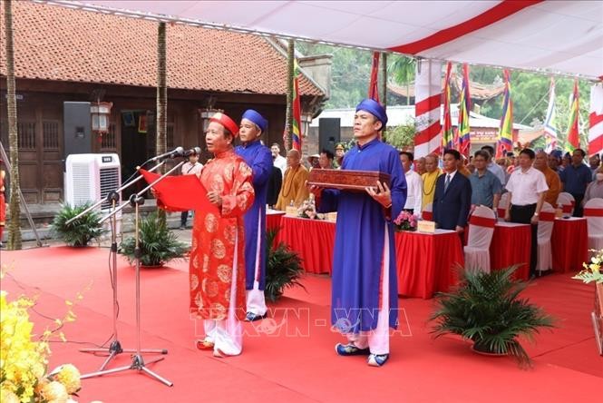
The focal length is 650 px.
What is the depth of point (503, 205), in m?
8.195
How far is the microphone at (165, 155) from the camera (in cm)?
371.5
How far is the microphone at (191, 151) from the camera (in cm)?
376.6
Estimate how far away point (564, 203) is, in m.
8.586
